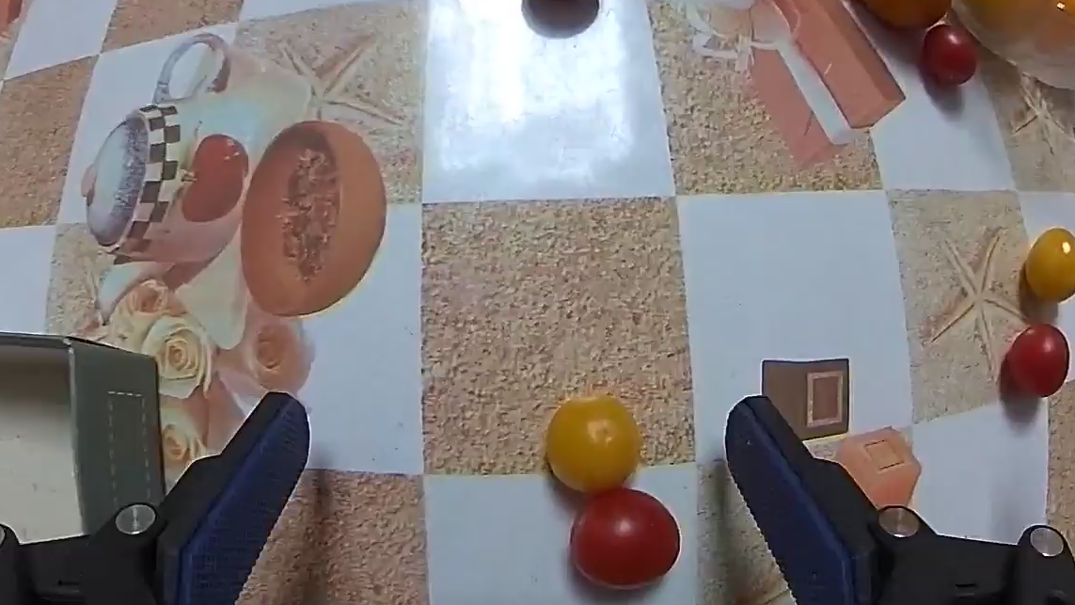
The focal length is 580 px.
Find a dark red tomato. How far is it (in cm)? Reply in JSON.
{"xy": [625, 537], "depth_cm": 10.4}
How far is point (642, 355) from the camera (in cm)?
13.2
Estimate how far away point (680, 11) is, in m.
0.157
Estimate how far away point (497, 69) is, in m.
0.153
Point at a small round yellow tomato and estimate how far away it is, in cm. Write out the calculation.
Pixel: (593, 436)
Opposite edges: (545, 443), (640, 443)
Span in the image = 640 - 545 = 95 px
Actual span ~ 2.0 cm
Depth = focal length * actual span / span in the image = 580 * 2.0 / 95 = 12.2 cm
